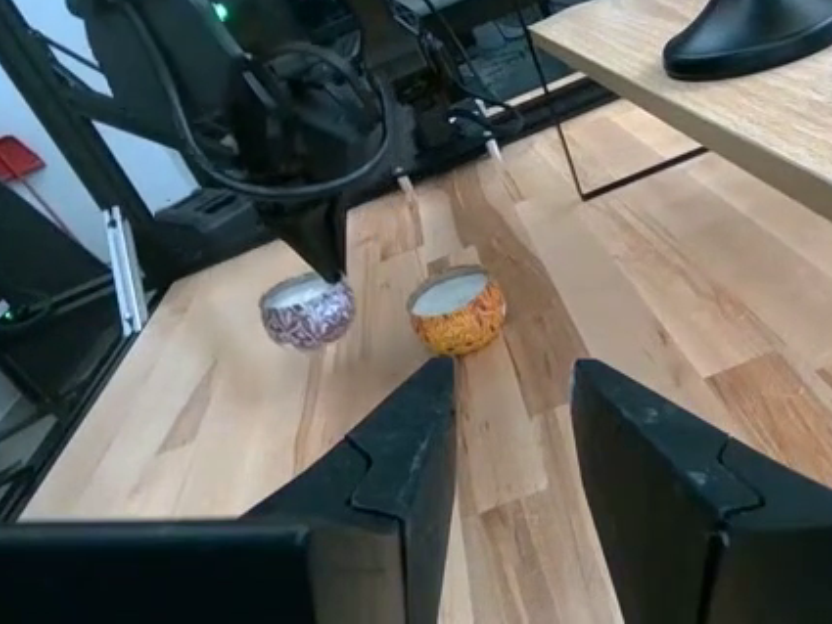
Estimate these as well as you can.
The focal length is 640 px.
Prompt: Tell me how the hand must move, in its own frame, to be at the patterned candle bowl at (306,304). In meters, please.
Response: 0.118 m left, then 0.112 m down, then 0.296 m forward.

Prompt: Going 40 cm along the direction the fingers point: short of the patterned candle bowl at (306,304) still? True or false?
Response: False.

